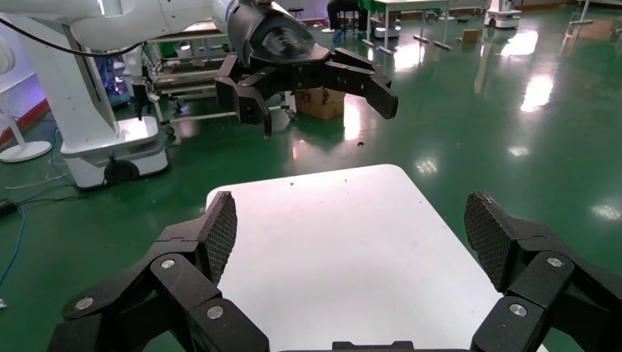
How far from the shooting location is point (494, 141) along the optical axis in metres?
2.476

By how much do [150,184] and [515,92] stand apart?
3153 millimetres

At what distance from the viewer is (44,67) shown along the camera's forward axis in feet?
5.767

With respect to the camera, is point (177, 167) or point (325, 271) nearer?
point (325, 271)

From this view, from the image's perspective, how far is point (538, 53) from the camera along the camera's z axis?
4.176m

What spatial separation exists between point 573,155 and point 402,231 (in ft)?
6.836

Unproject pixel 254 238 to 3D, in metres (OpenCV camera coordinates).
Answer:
(-0.131, 0.145, 0.842)

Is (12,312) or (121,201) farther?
(121,201)

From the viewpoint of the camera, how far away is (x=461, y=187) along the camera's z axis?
2058 mm

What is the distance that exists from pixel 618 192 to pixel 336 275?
2.044 m

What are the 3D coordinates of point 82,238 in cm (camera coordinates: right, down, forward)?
(-121.2, 33.1, 193.7)

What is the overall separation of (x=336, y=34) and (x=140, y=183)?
4.281 meters

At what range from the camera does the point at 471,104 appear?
3050 millimetres

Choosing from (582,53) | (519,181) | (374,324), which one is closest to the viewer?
(374,324)

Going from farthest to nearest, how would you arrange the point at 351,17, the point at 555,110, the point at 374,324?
the point at 351,17, the point at 555,110, the point at 374,324

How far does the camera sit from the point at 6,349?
1.400m

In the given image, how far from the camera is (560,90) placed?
3.203 m

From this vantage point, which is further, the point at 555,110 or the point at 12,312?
the point at 555,110

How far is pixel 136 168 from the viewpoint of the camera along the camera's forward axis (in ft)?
7.726

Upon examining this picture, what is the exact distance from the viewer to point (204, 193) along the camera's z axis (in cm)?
220.3

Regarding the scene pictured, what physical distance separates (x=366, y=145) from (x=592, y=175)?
1399 millimetres

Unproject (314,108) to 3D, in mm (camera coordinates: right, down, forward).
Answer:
(32, -552, 2975)

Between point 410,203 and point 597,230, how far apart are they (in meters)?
1.402
